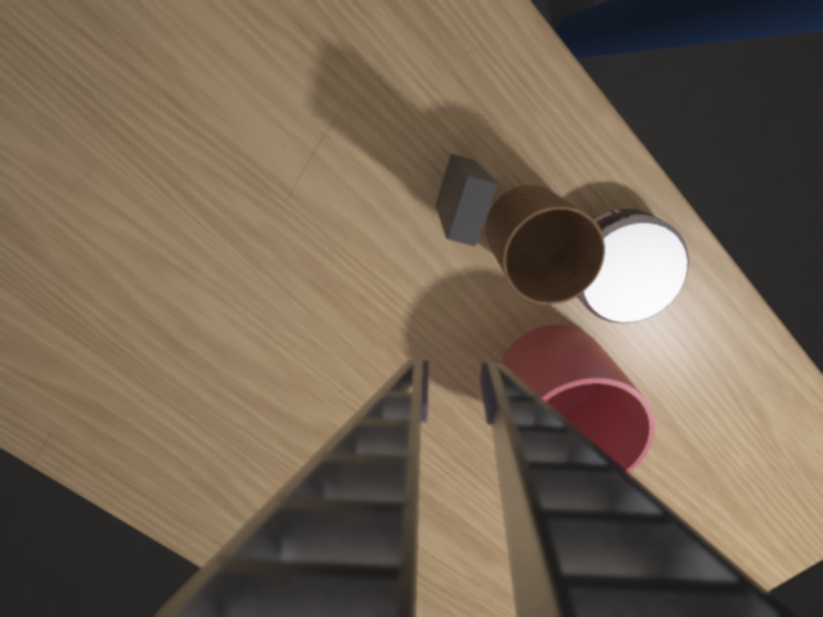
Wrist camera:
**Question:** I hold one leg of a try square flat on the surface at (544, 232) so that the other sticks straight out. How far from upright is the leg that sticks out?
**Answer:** about 0 deg

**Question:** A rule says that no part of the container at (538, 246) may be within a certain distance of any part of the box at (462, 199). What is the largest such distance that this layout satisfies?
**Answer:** about 0.02 m

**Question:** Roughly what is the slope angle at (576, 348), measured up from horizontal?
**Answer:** about 88 deg

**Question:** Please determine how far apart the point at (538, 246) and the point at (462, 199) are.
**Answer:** about 0.13 m

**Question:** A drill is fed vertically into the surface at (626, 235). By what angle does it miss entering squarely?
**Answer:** about 0 deg

